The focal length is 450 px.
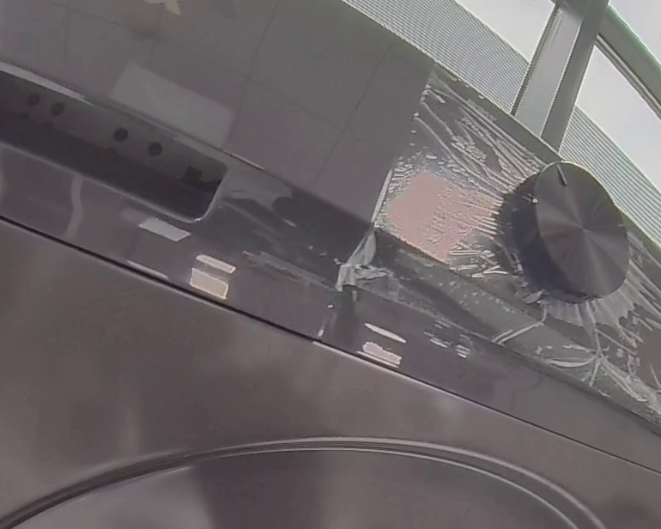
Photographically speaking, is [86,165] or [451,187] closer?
[86,165]

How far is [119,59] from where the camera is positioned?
0.131 m

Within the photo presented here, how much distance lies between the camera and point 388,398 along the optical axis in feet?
0.489

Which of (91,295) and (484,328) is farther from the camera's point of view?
(484,328)

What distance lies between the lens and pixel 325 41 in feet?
0.520

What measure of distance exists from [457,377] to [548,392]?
4.7cm

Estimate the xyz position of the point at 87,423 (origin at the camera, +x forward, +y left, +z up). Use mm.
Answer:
(126, 76, -43)

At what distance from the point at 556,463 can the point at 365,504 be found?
0.295 feet

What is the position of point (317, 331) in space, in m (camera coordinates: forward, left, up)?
(0.144, 0.005, -0.021)

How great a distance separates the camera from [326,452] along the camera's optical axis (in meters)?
0.147

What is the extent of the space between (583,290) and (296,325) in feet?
0.356

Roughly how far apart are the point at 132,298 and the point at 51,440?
0.050m

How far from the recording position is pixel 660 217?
132.9 centimetres

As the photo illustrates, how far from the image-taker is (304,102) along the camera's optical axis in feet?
0.486

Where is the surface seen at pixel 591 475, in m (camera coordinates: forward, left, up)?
(0.171, -0.123, -0.098)

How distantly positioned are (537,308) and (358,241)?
0.075m

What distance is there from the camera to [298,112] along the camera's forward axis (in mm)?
146

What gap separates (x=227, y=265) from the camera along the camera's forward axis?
140 millimetres

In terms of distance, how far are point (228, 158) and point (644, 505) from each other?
262mm

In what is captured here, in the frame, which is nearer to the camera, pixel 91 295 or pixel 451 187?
pixel 91 295

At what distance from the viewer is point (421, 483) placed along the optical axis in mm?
156
